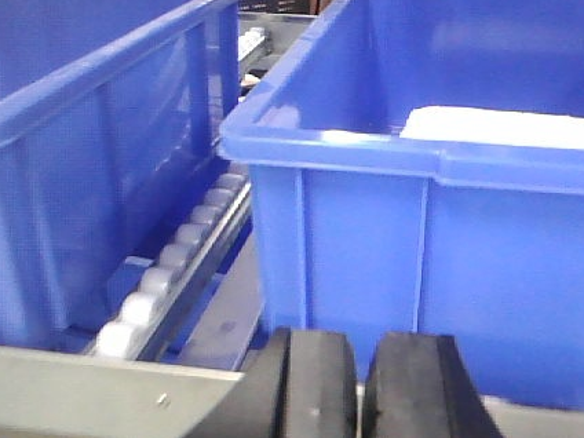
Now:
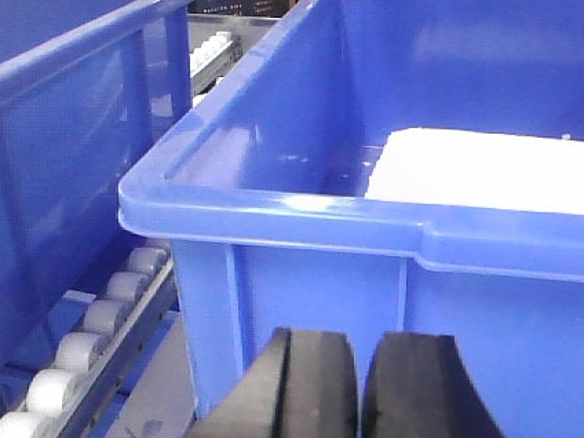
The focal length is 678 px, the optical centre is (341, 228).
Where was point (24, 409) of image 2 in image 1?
[119, 321]
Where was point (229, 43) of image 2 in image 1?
[262, 38]
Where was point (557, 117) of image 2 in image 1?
[557, 98]
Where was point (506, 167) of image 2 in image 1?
[510, 137]
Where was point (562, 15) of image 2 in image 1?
[563, 10]
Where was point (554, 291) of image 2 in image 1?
[536, 205]
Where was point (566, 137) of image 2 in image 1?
[565, 114]
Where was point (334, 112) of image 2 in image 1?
[362, 94]
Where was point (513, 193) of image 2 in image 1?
hidden
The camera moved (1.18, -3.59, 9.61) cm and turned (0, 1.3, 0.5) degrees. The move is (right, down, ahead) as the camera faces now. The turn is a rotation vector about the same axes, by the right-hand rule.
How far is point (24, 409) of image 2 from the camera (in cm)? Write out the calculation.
In image 1: (119, 321)
Lens distortion: small
Without the rotation = (119, 321) rotated by (0, -1.3, -0.5) degrees = (103, 324)
Parallax in y = 324 - 409 = -85 px
Pixels from centre = 324 - 228 = 96 px
Depth = (focal length * move down - pixels from centre * move ahead) / parallax = (678 * (-3.59) - 96 * 9.61) / (-85) = (-2434.02 - 922.56) / (-85) = -3356.58 / (-85) = 39.5 cm
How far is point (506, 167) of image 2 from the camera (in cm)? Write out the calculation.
In image 1: (510, 137)
Lens distortion: small
Without the rotation = (510, 137) rotated by (0, -1.3, -0.5) degrees = (493, 136)
Parallax in y = 136 - 167 = -31 px
Pixels from centre = 136 - 228 = -92 px
Depth = (focal length * move down - pixels from centre * move ahead) / parallax = (678 * (-3.59) - (-92) * 9.61) / (-31) = (-2434.02 - (-884.12)) / (-31) = -1549.9 / (-31) = 50.0 cm
